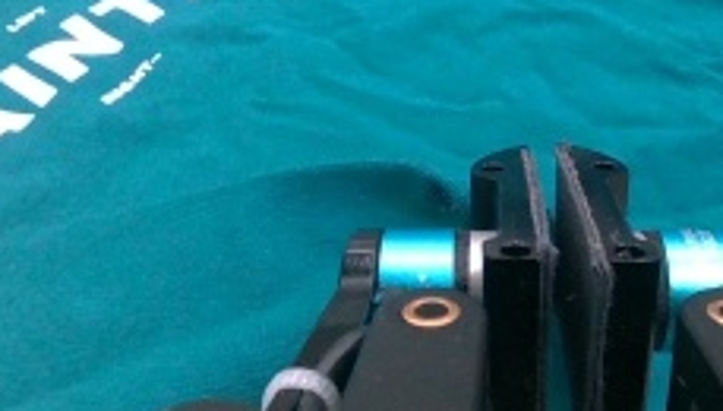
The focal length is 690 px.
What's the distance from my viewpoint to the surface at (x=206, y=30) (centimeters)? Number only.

22.8

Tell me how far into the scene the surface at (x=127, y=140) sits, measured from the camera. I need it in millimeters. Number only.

205

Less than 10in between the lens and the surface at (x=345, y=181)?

yep

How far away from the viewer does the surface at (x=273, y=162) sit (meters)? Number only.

0.192

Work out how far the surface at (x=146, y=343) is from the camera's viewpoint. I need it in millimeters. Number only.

165

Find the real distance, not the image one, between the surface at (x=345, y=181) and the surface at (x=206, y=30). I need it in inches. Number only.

3.2

